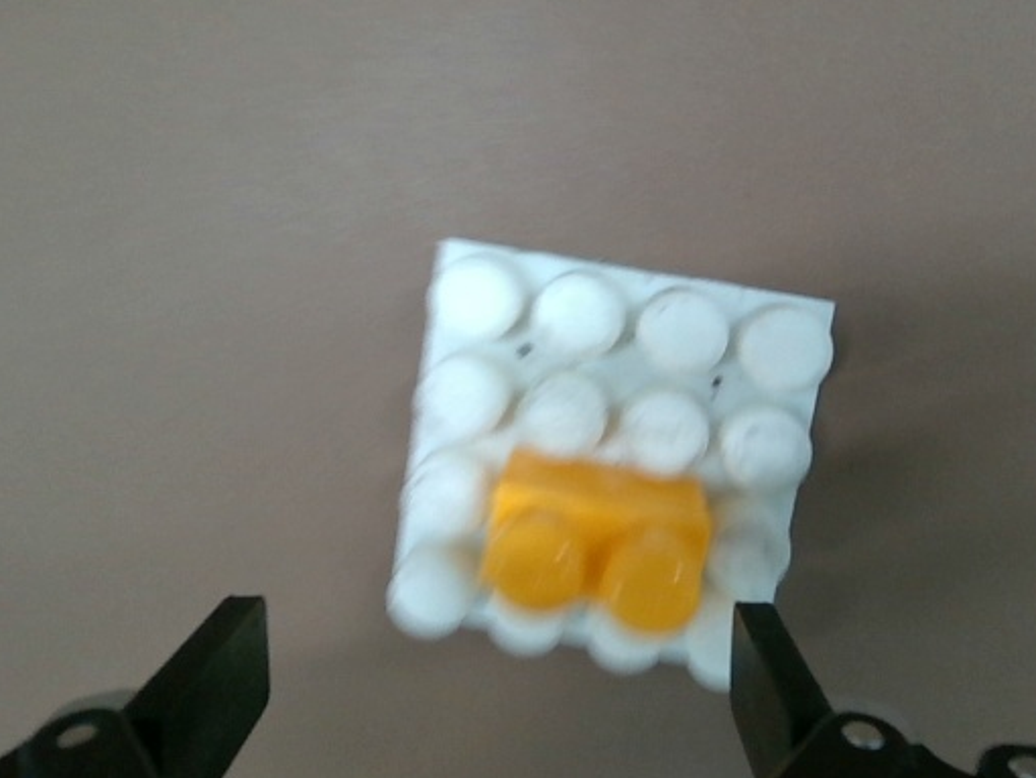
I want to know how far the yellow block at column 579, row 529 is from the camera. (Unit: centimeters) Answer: 21.8
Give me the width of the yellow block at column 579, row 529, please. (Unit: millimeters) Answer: 40
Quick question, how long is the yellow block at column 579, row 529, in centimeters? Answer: 5.9
